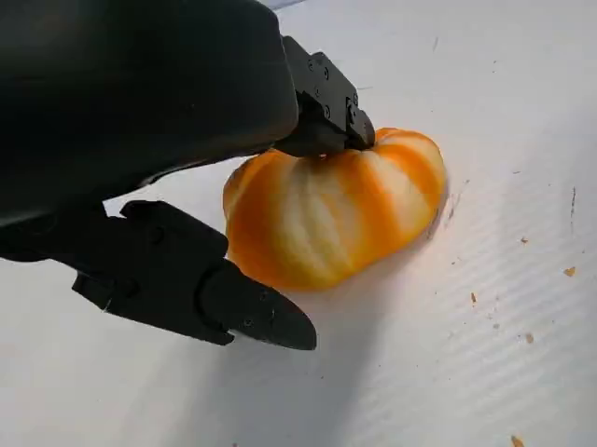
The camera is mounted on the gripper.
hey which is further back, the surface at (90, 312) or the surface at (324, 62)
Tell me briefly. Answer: Probably the surface at (90, 312).
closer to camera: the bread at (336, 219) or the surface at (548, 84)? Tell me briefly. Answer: That's the bread at (336, 219).
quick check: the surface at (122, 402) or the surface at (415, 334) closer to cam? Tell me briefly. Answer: Closer: the surface at (415, 334)
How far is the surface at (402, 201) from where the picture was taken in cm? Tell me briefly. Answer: About 15.7 centimeters from the camera.
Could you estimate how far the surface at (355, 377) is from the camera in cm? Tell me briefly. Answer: 14.1 centimeters from the camera.
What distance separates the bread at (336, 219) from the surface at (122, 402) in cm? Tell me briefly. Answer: About 13.7 centimeters.
